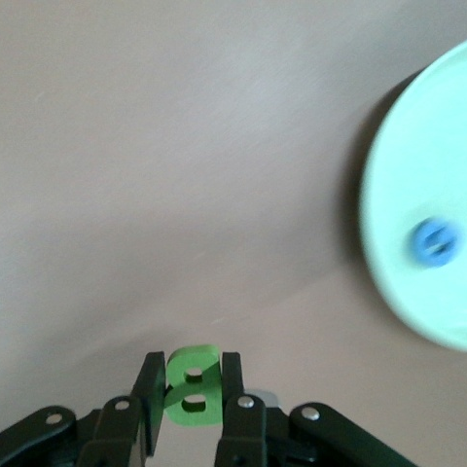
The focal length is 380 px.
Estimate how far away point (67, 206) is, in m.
0.226
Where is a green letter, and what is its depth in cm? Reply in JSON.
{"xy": [192, 386], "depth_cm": 14.8}
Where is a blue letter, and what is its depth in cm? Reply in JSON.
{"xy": [435, 242], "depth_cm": 24.8}
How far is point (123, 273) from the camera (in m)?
0.235
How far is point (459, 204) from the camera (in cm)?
25.3
